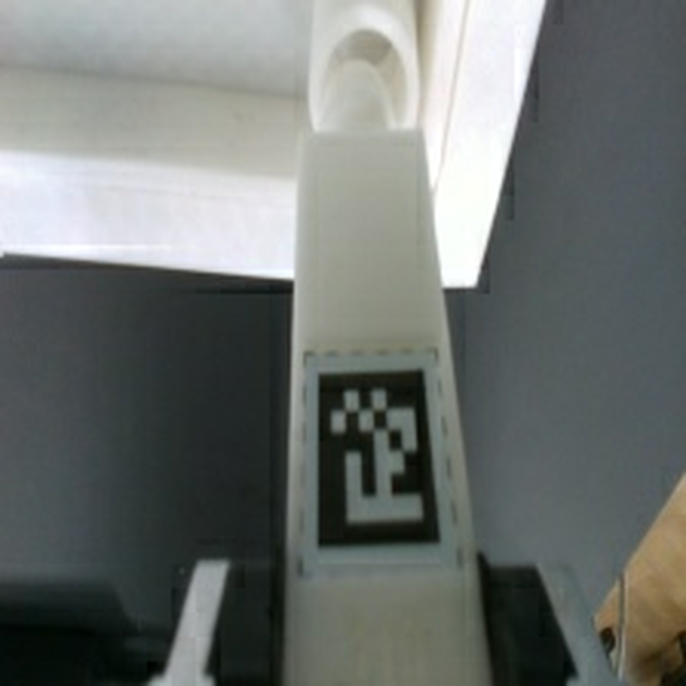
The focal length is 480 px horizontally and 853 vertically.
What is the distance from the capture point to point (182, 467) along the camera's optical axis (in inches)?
11.43

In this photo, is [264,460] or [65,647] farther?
[65,647]

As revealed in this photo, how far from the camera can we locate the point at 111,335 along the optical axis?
23.8 centimetres

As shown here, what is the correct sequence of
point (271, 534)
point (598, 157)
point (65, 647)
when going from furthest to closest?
point (65, 647)
point (271, 534)
point (598, 157)

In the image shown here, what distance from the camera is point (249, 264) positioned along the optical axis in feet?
0.571

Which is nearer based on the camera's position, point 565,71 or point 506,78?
point 506,78

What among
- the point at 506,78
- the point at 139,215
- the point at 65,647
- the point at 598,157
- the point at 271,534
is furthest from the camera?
the point at 65,647

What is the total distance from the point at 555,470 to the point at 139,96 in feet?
0.821

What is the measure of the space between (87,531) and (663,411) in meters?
0.355

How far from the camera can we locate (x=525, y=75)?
0.140 m

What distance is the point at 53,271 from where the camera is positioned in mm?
219

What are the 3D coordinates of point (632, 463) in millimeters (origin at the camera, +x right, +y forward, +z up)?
(169, 289, -42)

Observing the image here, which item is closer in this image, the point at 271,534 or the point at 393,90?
the point at 393,90

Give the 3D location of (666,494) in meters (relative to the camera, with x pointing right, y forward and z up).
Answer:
(0.200, 0.304, -0.055)

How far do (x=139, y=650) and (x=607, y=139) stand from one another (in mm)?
413

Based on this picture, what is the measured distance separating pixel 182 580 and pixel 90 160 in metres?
0.247

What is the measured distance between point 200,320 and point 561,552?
0.259 m

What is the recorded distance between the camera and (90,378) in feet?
0.829

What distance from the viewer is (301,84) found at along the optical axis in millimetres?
171

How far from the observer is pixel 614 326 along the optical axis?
0.235m

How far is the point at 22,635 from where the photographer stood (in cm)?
37.9

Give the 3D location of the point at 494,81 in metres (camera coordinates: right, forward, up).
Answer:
(0.043, 0.142, 0.042)

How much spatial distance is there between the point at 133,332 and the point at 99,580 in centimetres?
17.7
